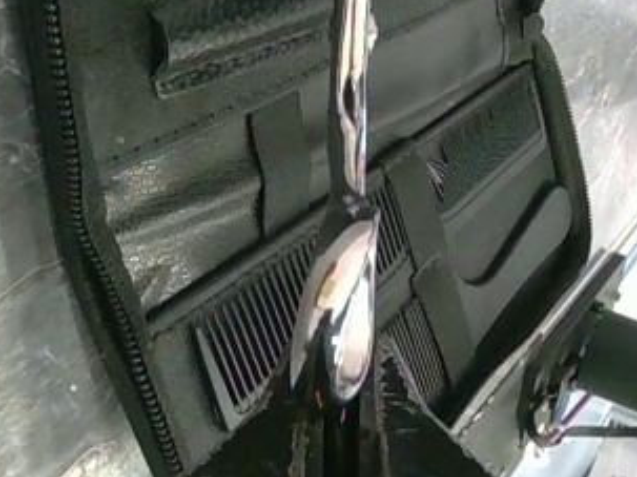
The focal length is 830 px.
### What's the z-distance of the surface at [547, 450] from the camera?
The depth is 64.9 cm.

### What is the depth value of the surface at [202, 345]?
The camera is 18.8 cm from the surface at [202, 345].

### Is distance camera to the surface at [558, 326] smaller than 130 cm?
yes

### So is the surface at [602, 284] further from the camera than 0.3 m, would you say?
yes

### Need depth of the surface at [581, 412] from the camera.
Approximately 60.6 cm.

